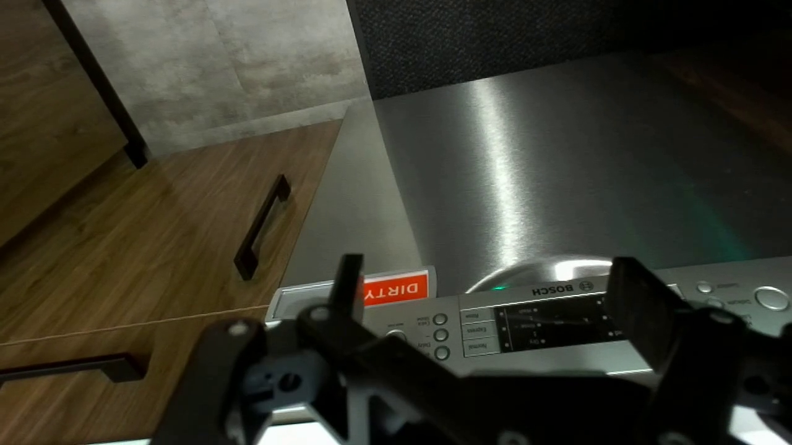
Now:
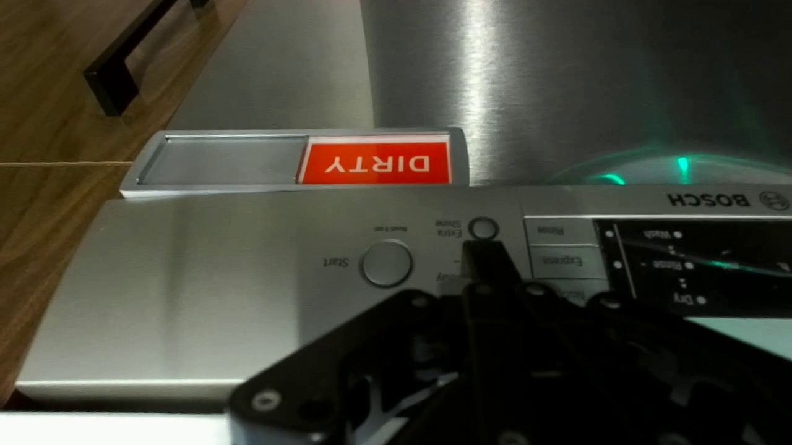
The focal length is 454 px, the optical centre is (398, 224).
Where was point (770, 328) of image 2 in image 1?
[572, 349]
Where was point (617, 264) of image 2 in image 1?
[504, 328]
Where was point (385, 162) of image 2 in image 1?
[394, 289]
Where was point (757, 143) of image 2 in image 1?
[601, 250]
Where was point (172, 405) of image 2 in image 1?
[302, 420]
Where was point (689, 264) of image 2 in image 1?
[539, 324]
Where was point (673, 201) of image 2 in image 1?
[534, 293]
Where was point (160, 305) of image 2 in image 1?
hidden
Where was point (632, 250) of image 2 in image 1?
[511, 320]
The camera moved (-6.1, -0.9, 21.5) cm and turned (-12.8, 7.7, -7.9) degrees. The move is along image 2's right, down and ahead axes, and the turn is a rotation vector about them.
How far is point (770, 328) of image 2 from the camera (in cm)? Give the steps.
Match in image 1: (572, 349)
Lens distortion: small
Without the rotation = (572, 349) rotated by (12.8, -7.7, 7.9) degrees = (489, 259)
Parallax in x = 489 - 770 = -281 px
Pixels from centre = 489 - 398 = 91 px
Depth = (focal length * move right - pixels from centre * move ahead) / parallax = (454 * (-6.1) - 91 * 21.5) / (-281) = (-2769.4 - 1956.5) / (-281) = -4725.9 / (-281) = 16.8 cm
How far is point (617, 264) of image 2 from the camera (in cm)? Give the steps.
Match in image 1: (504, 328)
Lens distortion: small
Without the rotation = (504, 328) rotated by (12.8, -7.7, 7.9) degrees = (432, 233)
Parallax in x = 432 - 617 = -185 px
Pixels from centre = 432 - 398 = 34 px
Depth = (focal length * move right - pixels from centre * move ahead) / parallax = (454 * (-6.1) - 34 * 21.5) / (-185) = (-2769.4 - 731) / (-185) = -3500.4 / (-185) = 18.9 cm
